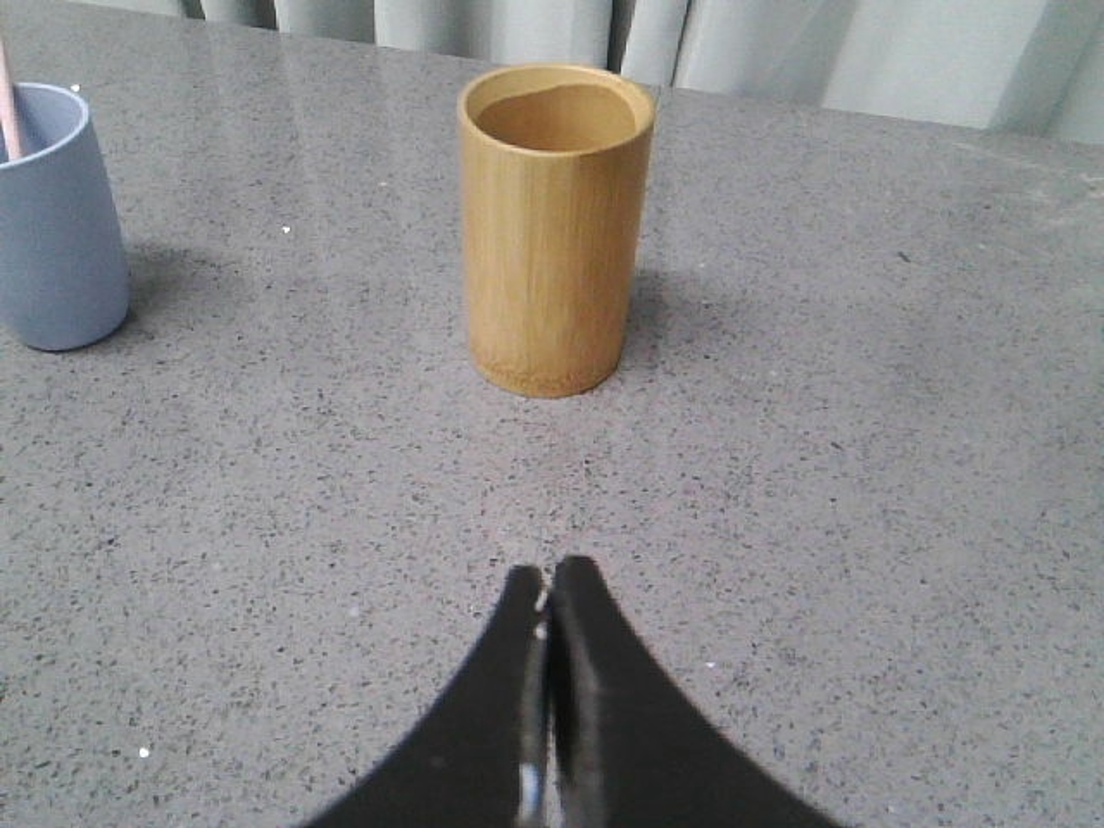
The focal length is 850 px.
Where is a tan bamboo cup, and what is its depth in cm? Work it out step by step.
Pixel: (554, 133)
Edge pixels: (555, 64), (555, 395)
Apparent size = 395 - 64 = 331 px
True size ≈ 14.7 cm
Depth = focal length · true size / apparent size = 850 · 14.7 / 331 = 37.7 cm
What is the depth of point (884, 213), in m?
0.543
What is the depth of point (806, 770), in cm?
28.5
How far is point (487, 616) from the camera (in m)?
0.321
